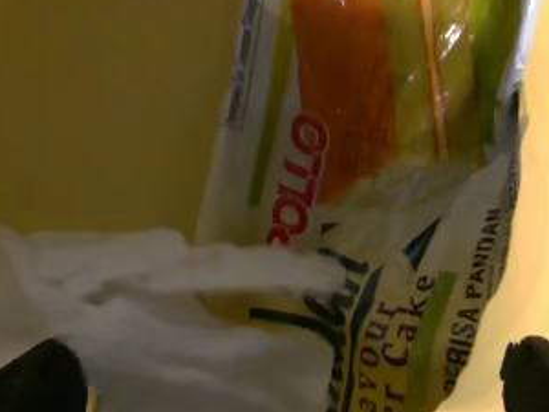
**Question:** dist the point @ column 141, row 325 to the yellow-orange-green wrapper @ column 388, row 105?
**Answer:** 5.3cm

**Question:** What's farther from the viewpoint: the point @ column 141, row 325 or the spot at pixel column 533, row 220?
**Answer:** the spot at pixel column 533, row 220

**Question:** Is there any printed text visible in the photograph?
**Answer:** Yes, there is.

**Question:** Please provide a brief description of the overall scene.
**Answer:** A shiny printed food package lies on a plain yellowish surface, with a crumpled white, tissue-like material covering part of it at the lower left. Dark, blurry shapes, likely the tips of a gripper, appear at the lower left and lower right edges.

**Question:** Looking at this photo, what's the depth of the yellow-orange-green wrapper @ column 388, row 105?
**Answer:** 9.7cm

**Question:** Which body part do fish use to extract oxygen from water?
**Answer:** Most fish use their gills to extract oxygen from water.

**Question:** what depth is the spot at pixel column 204, row 308 at
**Answer:** 9.5cm

